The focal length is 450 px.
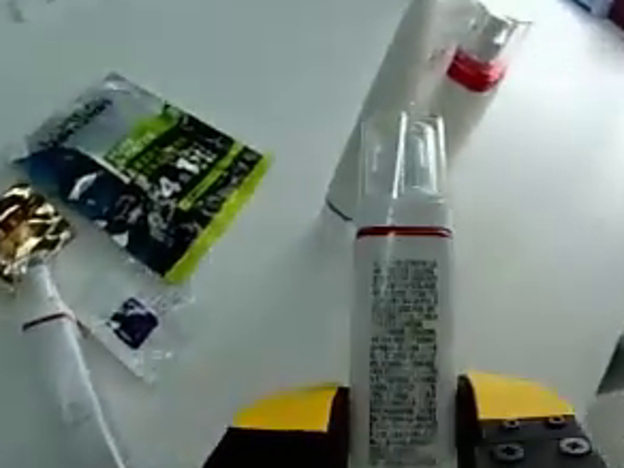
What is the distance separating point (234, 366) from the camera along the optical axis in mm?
235

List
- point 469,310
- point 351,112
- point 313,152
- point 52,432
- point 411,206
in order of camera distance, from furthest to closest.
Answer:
point 351,112
point 313,152
point 469,310
point 52,432
point 411,206

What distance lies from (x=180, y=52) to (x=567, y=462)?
1.323 ft

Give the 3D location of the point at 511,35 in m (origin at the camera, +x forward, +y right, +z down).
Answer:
(0.206, 0.105, -0.104)

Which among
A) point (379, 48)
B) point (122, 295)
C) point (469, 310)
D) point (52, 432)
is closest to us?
point (52, 432)

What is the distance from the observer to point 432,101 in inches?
8.71

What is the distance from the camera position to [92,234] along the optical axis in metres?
0.256

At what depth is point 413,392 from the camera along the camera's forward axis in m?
0.104

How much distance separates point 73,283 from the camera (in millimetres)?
236

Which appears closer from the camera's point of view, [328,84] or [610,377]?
[610,377]

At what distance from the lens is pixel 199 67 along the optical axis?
367mm

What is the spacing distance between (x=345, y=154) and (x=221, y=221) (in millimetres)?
94

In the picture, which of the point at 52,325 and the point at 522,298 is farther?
the point at 522,298

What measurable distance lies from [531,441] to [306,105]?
33.3 cm

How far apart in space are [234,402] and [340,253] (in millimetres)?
119

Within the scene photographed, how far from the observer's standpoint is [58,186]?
26.5 centimetres

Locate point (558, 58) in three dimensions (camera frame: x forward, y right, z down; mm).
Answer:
(582, 377, -264)

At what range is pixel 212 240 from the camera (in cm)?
27.4

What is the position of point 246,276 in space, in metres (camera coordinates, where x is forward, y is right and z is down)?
(0.267, -0.039, 0.026)

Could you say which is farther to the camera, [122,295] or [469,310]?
[469,310]

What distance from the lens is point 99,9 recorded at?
1.265ft

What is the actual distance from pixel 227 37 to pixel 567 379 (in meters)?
0.411

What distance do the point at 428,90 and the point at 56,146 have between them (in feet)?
0.821
